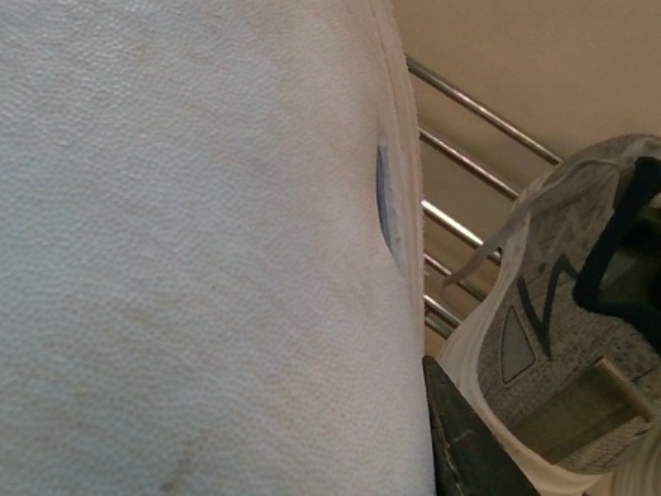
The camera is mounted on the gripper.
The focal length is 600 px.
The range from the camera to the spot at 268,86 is 6.7 centimetres.
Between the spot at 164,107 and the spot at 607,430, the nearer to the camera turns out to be the spot at 164,107.
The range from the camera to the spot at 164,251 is 5.8 centimetres.
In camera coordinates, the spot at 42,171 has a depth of 5.7 centimetres.
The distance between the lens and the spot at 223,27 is 6.6 centimetres.
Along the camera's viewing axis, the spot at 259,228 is 6.2 centimetres out.
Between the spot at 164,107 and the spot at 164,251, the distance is 1.5 centimetres.
